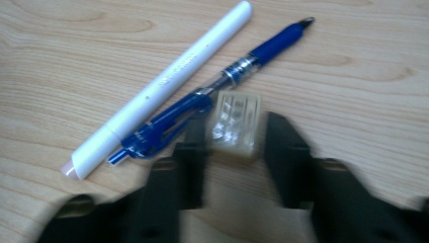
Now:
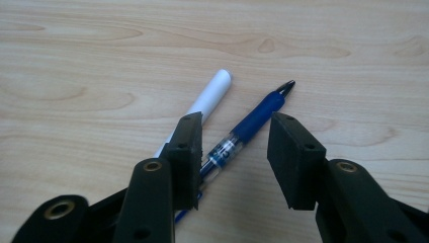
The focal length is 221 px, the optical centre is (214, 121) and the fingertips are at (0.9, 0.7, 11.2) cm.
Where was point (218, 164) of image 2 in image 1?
[232, 78]
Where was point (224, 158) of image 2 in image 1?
[239, 73]
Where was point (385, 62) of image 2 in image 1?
[408, 12]
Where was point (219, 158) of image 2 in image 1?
[234, 72]
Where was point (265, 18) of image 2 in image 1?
out of view
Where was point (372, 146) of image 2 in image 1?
[388, 82]
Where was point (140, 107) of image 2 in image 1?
[157, 33]
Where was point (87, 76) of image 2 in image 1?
[107, 3]
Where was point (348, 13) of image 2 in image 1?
out of view
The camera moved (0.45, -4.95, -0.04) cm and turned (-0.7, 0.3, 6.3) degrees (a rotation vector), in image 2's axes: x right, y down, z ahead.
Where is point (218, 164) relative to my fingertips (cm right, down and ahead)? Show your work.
Match in image 1: (232, 78)
Lens distortion: small
Corrected for the turn = (232, 78) rotated by (0.7, -0.3, -6.3) degrees = (226, 74)
Shift in y = 74 - 164 = -90 px
Pixels from centre = 74 - 121 = -47 px
Depth = (focal length * move down - pixels from centre * move ahead) / shift = (221 * (-4.95) - (-47) * (-0.04)) / (-90) = (-1093.95 - 1.88) / (-90) = -1095.83 / (-90) = 12.2 cm
Right of the camera = (x - centre x) * depth / focal length = (218 - 214) * 12.2 / 221 = 0.2 cm
Down from the camera = (y - centre y) * depth / focal length = (164 - 121) * 12.2 / 221 = 2.4 cm
Offset = (right, down, depth) - fingertips = (0.2, 2.4, 12.2) - (0.9, 0.7, 11.2) = (-0.7, 1.7, 1.0) cm
Would closing now pinch that exact spot? no
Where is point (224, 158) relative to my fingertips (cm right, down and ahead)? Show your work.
Match in image 1: (239, 73)
Lens distortion: small
Corrected for the turn = (239, 73) rotated by (0.7, -0.3, -6.3) degrees = (232, 68)
Shift in y = 68 - 158 = -90 px
Pixels from centre = 68 - 121 = -53 px
Depth = (focal length * move down - pixels from centre * move ahead) / shift = (221 * (-4.95) - (-53) * (-0.04)) / (-90) = (-1093.95 - 2.12) / (-90) = -1096.07 / (-90) = 12.2 cm
Right of the camera = (x - centre x) * depth / focal length = (224 - 214) * 12.2 / 221 = 0.6 cm
Down from the camera = (y - centre y) * depth / focal length = (158 - 121) * 12.2 / 221 = 2.0 cm
Offset = (right, down, depth) - fingertips = (0.6, 2.0, 12.2) - (0.9, 0.7, 11.2) = (-0.3, 1.3, 1.0) cm
Would closing now pinch that exact spot? maybe
